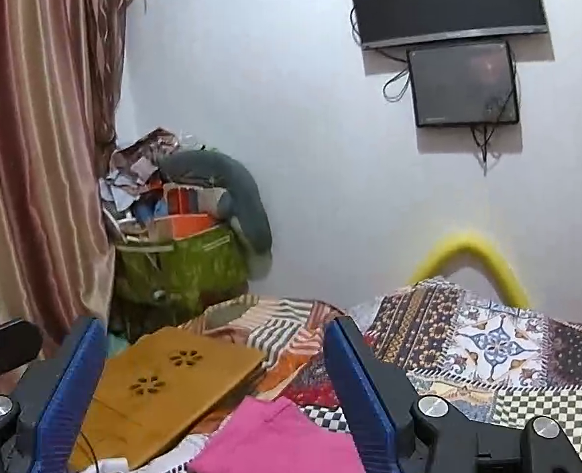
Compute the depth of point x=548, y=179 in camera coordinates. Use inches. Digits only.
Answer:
51.7
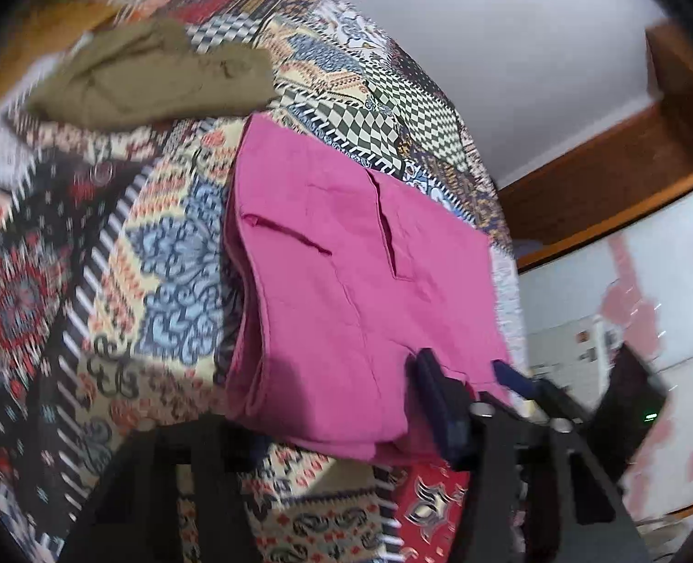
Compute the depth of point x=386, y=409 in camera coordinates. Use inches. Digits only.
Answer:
4.3
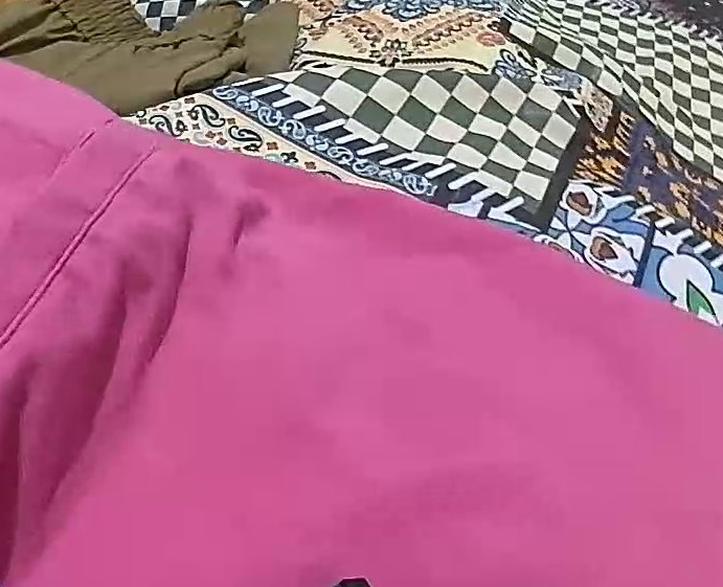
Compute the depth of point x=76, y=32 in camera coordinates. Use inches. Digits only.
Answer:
15.0
